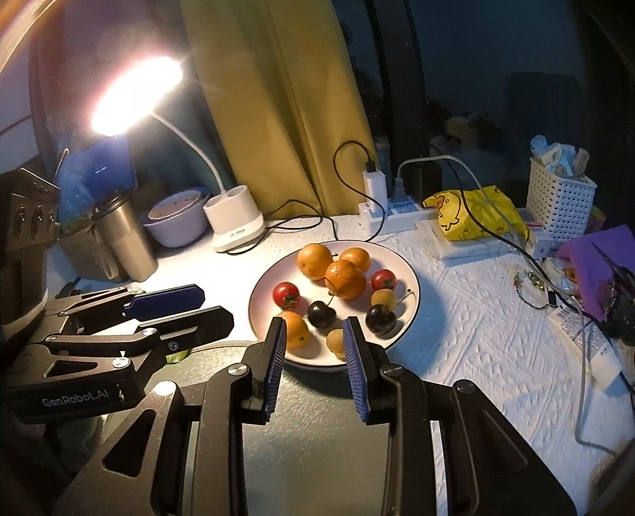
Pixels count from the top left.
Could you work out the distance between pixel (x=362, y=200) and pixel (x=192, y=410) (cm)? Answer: 40 centimetres
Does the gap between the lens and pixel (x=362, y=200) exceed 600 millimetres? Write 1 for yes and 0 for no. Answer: 0
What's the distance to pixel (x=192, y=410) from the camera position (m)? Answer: 0.06 metres
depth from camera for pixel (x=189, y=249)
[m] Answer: 0.44 metres
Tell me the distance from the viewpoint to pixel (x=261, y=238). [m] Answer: 0.42 metres
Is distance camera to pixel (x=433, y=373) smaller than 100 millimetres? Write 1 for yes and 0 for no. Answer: 0
